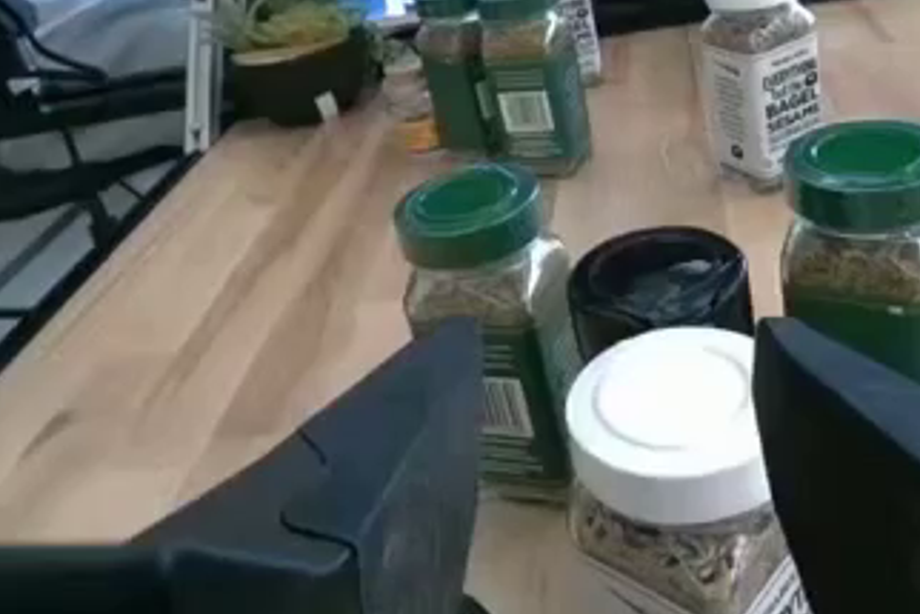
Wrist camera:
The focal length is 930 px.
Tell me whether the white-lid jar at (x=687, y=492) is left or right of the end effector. To grasp the white-lid jar at (x=687, y=492), the jaws have to slide right.
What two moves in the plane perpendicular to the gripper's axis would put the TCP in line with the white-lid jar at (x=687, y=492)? The sideways and vertical offset from the gripper's axis to the white-lid jar at (x=687, y=492) is 1.6 cm to the right and 4.9 cm down.
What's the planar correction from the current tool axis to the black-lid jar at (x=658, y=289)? Aligning the claw with the black-lid jar at (x=658, y=289) in the gripper's own frame takes 1.8 cm to the right and 4.3 cm down.
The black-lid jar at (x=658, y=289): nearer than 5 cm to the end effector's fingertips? no
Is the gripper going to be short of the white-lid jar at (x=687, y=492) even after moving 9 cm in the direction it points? no
